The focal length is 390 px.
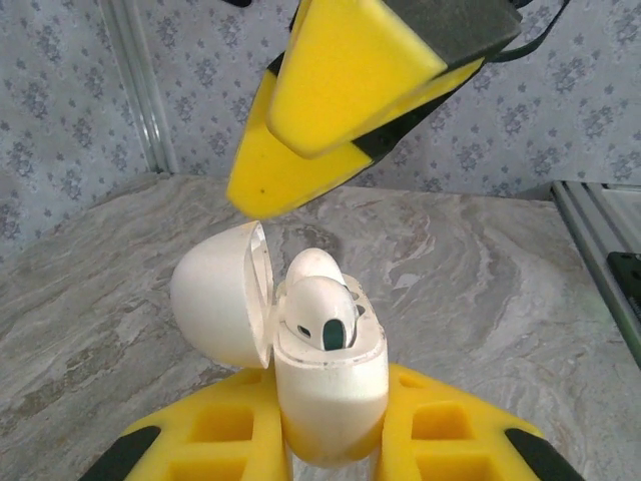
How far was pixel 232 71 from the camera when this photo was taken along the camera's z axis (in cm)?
67.7

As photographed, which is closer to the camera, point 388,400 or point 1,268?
point 388,400

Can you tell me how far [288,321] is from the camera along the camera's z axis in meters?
0.07

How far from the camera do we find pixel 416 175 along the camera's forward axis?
69.7cm

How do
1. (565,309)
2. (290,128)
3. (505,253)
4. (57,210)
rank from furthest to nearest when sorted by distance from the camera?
1. (57,210)
2. (505,253)
3. (565,309)
4. (290,128)

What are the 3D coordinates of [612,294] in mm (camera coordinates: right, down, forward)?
(306, 56, 414)

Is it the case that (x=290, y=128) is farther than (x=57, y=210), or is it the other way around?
(x=57, y=210)

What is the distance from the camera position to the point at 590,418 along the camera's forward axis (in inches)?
11.69

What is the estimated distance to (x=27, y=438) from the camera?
29.9 centimetres

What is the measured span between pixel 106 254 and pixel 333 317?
527mm

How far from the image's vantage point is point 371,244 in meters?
0.51

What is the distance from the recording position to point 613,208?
0.55 m

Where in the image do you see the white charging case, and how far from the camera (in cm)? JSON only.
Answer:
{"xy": [326, 386], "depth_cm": 6.1}

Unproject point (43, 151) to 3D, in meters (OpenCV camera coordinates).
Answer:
(-0.409, -0.130, 0.564)

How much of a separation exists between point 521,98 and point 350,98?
60.6 cm

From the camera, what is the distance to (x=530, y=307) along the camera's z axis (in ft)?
1.31

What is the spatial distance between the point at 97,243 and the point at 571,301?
1.914ft

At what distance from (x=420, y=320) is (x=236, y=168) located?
0.980ft
